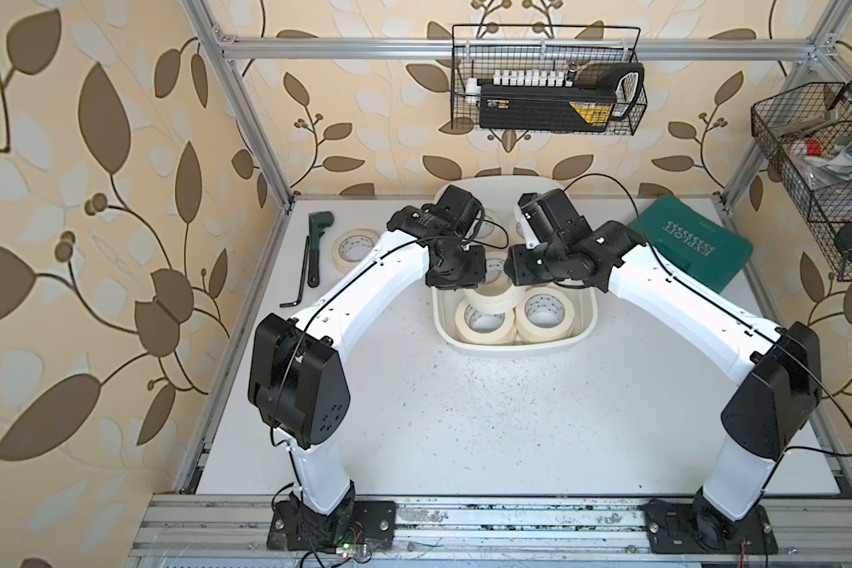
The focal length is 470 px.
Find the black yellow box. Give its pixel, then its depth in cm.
(592, 100), 85.5 cm
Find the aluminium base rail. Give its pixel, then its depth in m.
(194, 523), 0.769 m
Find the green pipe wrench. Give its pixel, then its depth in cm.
(319, 220), 116.8 cm
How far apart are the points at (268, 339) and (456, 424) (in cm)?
48.9
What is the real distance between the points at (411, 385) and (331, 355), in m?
0.490
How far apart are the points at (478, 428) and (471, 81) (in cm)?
63.9
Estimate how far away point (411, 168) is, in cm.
120.1
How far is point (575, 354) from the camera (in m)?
0.952
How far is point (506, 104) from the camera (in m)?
0.852
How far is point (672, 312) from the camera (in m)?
0.524
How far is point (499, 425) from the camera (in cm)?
86.2
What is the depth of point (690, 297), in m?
0.520
